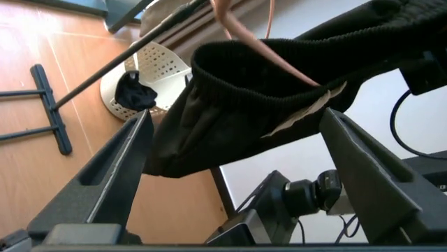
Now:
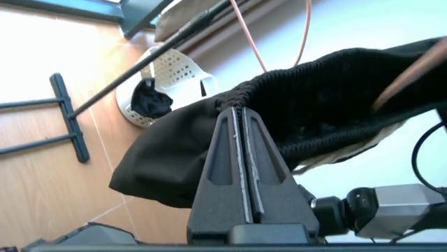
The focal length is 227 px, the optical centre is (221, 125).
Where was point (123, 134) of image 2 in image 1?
[107, 127]
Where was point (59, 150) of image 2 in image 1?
[41, 142]
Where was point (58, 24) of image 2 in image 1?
[39, 14]
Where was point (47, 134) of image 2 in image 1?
[27, 125]
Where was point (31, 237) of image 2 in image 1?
[10, 227]
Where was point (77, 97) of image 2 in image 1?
[60, 89]
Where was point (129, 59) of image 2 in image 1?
[113, 53]
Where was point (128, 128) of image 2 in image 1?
[112, 121]
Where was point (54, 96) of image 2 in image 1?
[35, 88]
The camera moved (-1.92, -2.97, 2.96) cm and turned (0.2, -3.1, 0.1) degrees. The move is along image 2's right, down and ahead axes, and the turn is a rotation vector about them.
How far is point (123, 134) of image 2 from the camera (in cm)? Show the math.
Match in image 1: (107, 127)
Lens distortion: small
With the camera's turn undone = (107, 127) rotated by (-0.2, 3.1, -0.1) degrees = (122, 128)
Shift in y = 128 - 134 = -6 px, too small to triangulate
Depth by eye ~ 121.1 cm
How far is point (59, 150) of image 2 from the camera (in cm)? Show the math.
Match in image 1: (41, 142)
Lens distortion: small
With the camera's turn undone = (41, 142) rotated by (-0.2, 3.1, -0.1) degrees = (60, 142)
Shift in y = 142 - 150 = -8 px, too small to triangulate
Depth by eye ~ 94.5 cm
